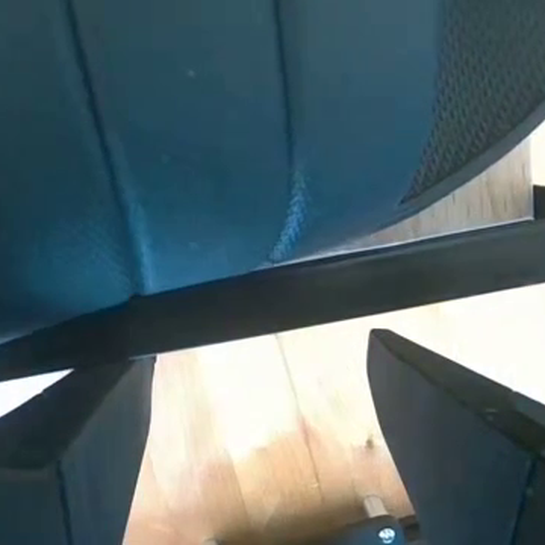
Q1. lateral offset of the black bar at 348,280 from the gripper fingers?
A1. For the black bar at 348,280: 0.013 m to the right.

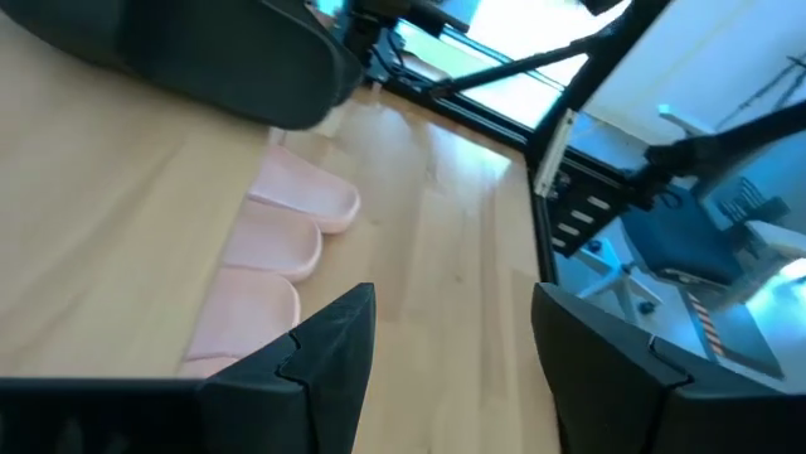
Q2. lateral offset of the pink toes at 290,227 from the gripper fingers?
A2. For the pink toes at 290,227: 0.131 m to the left.

